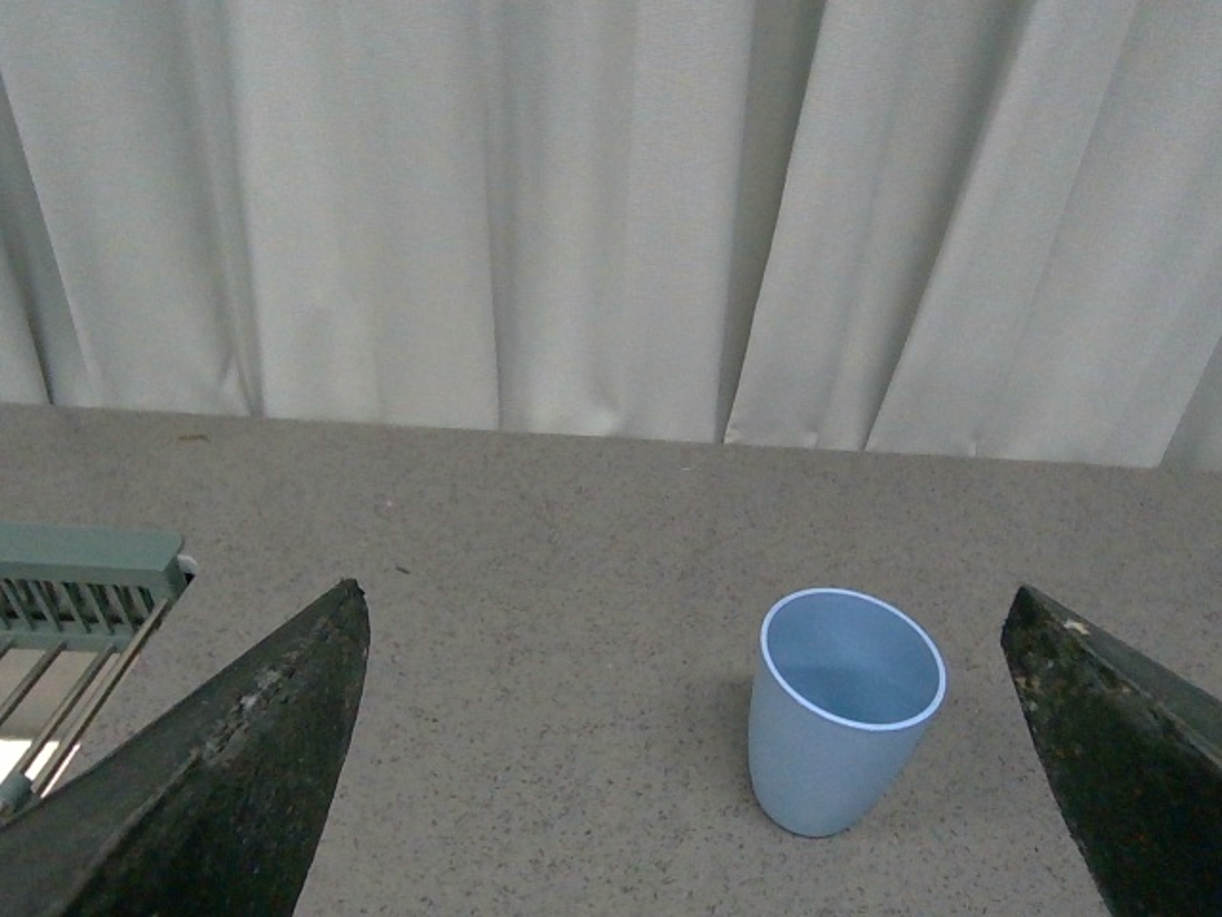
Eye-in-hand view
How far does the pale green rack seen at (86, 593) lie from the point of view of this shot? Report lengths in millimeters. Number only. 476
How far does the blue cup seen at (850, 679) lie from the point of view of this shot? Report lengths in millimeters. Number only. 379
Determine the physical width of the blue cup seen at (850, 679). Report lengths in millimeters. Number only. 74
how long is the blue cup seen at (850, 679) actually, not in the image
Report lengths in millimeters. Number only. 112
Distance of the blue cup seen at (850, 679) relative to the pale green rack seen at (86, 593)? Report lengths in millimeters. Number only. 461
